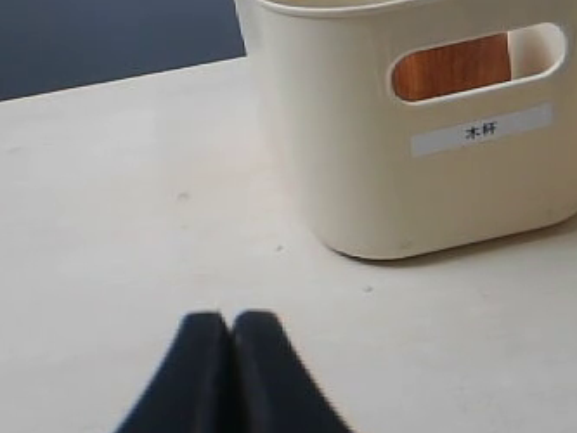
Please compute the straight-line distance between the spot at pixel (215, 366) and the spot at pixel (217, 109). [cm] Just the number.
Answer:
55.4
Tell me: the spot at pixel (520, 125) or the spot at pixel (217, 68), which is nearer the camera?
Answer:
spot at pixel (520, 125)
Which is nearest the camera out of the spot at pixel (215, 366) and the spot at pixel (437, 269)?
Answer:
spot at pixel (215, 366)
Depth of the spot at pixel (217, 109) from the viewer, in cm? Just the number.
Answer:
64.3
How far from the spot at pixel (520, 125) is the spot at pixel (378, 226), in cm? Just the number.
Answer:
8.6
